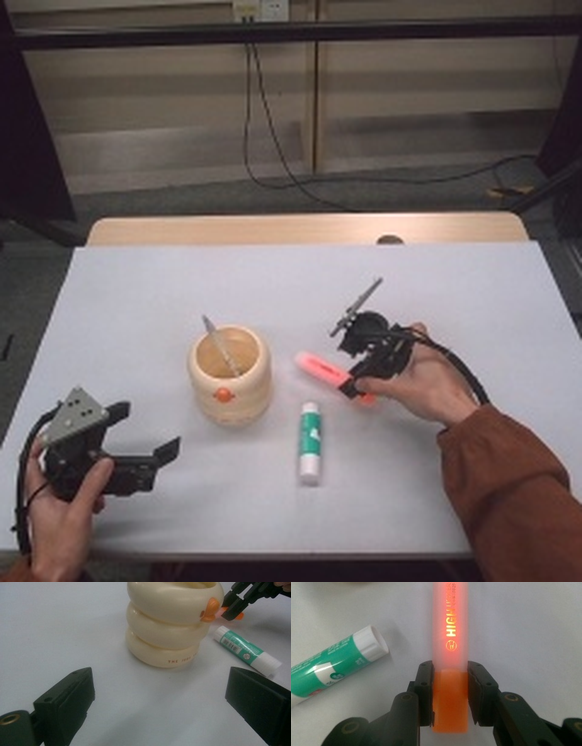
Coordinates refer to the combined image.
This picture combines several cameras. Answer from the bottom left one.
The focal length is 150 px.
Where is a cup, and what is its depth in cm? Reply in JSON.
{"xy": [171, 623], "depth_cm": 14.2}
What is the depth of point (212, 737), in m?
0.145
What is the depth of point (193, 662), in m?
0.211
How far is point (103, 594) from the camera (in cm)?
31.5
